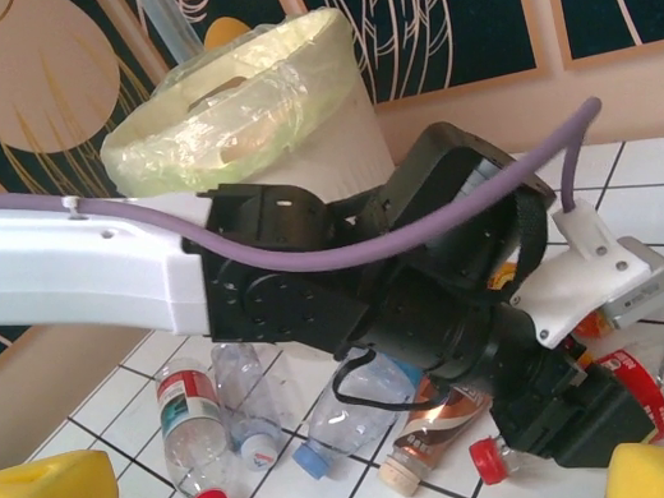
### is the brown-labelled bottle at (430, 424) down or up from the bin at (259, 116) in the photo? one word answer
Down

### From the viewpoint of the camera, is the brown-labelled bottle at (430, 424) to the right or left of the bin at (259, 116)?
Right

